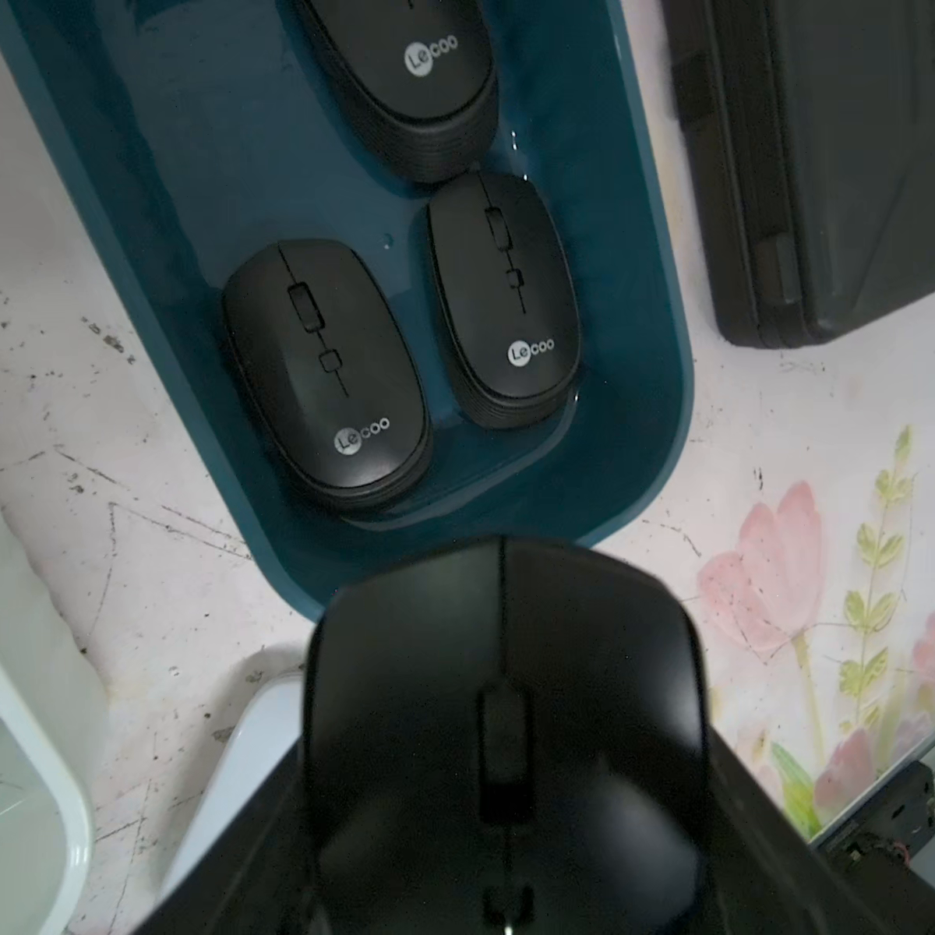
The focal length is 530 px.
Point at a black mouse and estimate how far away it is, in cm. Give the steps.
Position in the image: (314, 333)
Opposite edges: (255, 407), (404, 340)
Size in pixels = √((404 - 255)² + (407 - 340)²) = 163 px
Physical size ≈ 5.5 cm
Depth = focal length × physical size / size in pixels = 530 × 5.5 / 163 = 17.9 cm
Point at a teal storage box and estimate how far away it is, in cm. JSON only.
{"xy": [210, 157], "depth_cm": 18.1}
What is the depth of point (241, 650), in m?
0.213
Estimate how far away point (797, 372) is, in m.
0.311
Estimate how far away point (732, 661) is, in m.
0.327
